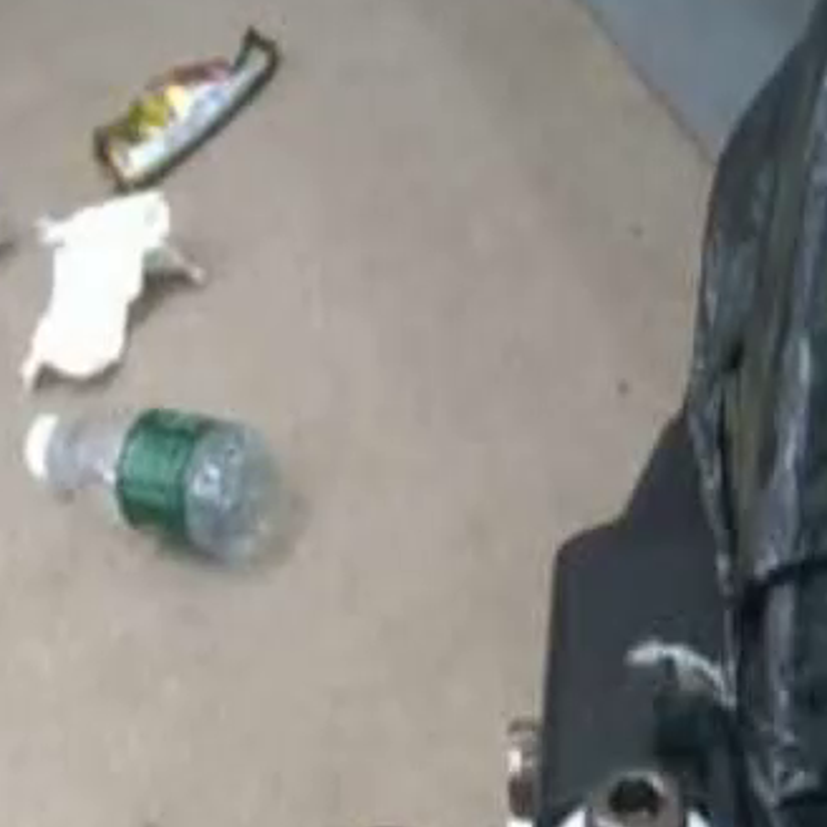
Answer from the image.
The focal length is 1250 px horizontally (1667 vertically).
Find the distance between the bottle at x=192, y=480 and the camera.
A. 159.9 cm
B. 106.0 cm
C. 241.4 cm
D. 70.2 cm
D
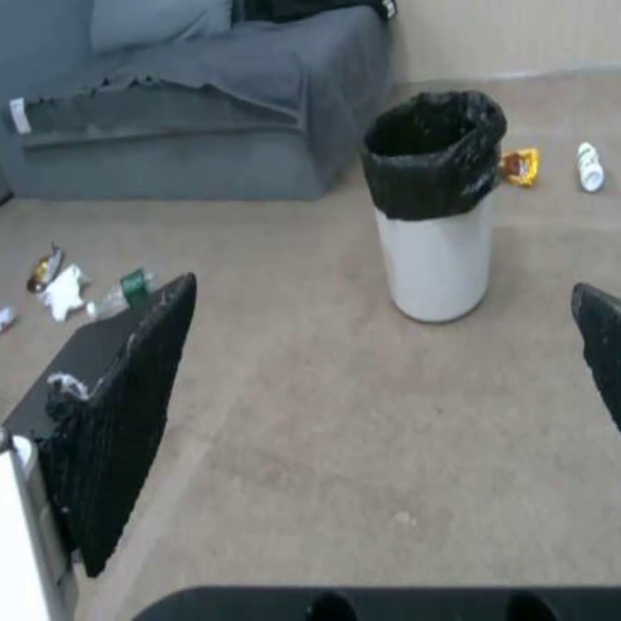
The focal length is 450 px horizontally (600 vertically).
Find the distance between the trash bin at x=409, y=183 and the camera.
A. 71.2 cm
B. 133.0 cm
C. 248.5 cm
A
